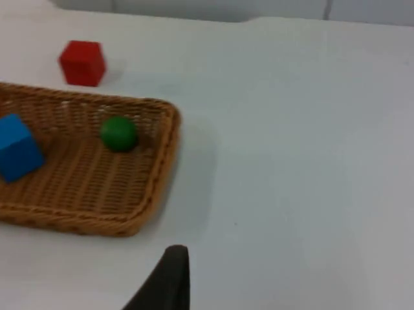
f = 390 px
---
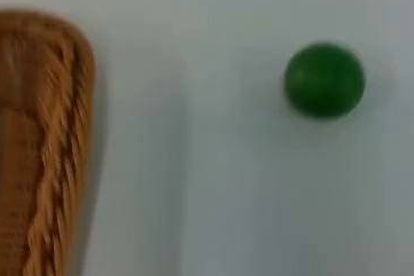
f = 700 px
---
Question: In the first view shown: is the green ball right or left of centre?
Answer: left

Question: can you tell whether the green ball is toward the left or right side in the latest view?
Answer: right

